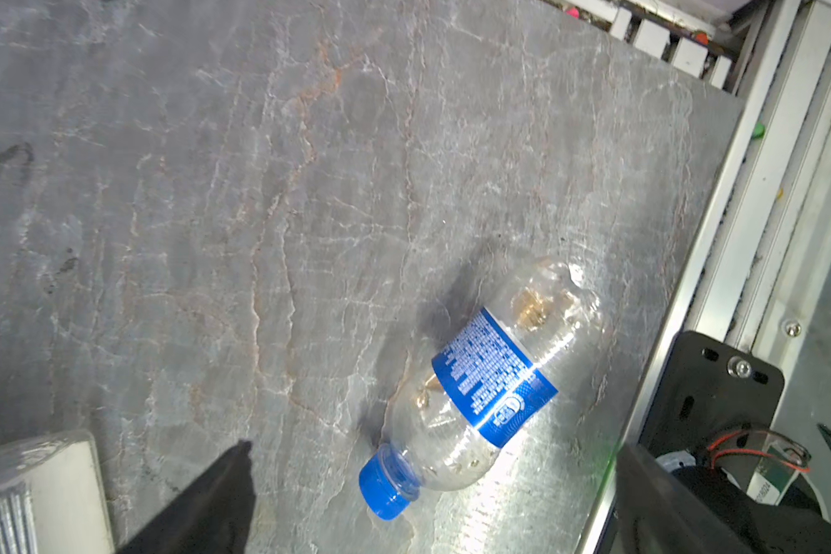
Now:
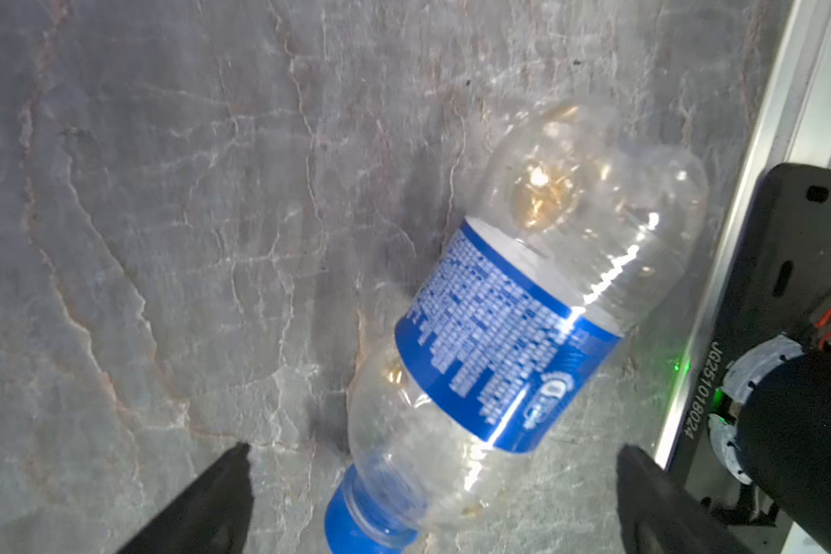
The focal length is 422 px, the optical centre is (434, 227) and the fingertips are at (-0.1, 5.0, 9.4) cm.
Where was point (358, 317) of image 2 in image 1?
[407, 355]
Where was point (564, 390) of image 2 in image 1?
[519, 408]
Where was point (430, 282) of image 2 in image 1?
[457, 336]
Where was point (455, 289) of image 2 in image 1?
[470, 338]
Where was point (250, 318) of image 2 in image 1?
[346, 337]
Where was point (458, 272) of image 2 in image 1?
[473, 330]
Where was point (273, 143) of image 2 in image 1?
[389, 242]
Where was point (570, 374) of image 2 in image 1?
[523, 398]
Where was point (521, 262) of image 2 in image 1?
[508, 331]
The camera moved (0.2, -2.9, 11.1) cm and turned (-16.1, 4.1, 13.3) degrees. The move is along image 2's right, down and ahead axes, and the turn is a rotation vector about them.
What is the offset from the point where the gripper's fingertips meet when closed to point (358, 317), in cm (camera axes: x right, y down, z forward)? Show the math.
Same point in image 1: (407, 355)
Lens distortion: small, but non-square pixels can throw off triangulation
Depth ≈ 16.1 cm
Right of the camera ≈ -2.9 cm
Down from the camera ≈ 3.2 cm
Offset = (right, down, depth) - fingertips = (-2.9, 3.2, 16.1) - (-0.1, 5.0, 9.4) = (-2.8, -1.8, 6.7) cm
Between the fingers? no
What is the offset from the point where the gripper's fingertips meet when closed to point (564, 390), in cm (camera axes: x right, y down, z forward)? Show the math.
Same point in image 1: (519, 408)
Lens distortion: small, but non-square pixels can throw off triangulation
Depth ≈ 11.5 cm
Right of the camera ≈ 3.5 cm
Down from the camera ≈ 4.2 cm
Offset = (right, down, depth) - fingertips = (3.5, 4.2, 11.5) - (-0.1, 5.0, 9.4) = (3.6, -0.8, 2.1) cm
Between the fingers? no
